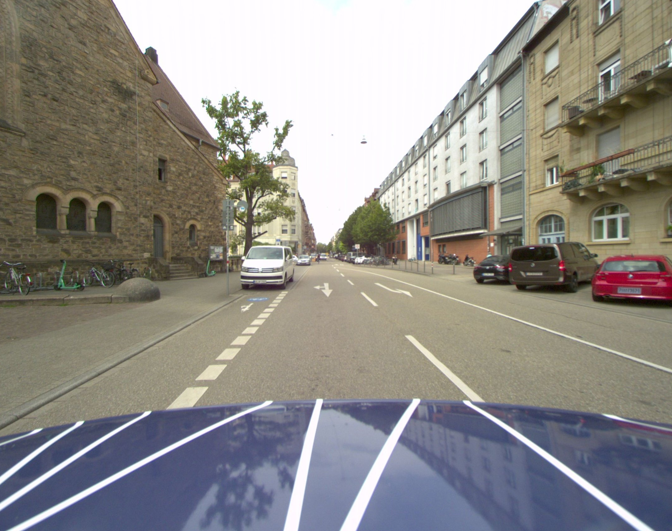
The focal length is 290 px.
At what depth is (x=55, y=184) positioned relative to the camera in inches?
420

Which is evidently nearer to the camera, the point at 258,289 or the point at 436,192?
the point at 258,289

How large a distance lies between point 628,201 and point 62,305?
2235 cm

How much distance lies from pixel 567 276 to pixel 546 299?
1025mm

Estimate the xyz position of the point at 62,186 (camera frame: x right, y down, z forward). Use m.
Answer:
(-11.15, -3.22, 10.92)

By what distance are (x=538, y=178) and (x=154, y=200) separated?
80.1ft

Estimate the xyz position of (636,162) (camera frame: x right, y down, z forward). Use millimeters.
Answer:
(13409, -4610, 13517)

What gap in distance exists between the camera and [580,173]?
16236 mm

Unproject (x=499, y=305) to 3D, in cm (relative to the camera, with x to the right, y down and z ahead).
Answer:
(528, 129, 972)

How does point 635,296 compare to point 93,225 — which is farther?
point 93,225

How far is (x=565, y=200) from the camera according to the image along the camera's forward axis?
16.2 m

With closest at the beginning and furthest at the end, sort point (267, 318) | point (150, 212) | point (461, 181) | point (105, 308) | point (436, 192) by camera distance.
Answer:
point (267, 318) → point (105, 308) → point (150, 212) → point (461, 181) → point (436, 192)

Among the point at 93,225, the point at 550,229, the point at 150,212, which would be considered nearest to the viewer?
the point at 93,225

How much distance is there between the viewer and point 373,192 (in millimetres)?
80102

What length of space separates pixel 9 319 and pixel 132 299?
255cm

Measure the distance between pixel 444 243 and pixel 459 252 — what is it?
389 cm

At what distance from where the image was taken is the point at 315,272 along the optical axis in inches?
966

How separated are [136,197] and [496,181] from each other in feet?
85.2

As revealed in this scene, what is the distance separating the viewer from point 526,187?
68.9 feet

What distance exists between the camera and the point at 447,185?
34.1 metres

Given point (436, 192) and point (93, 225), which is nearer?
point (93, 225)

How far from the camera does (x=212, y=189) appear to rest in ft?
64.2

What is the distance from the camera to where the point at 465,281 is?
1726cm
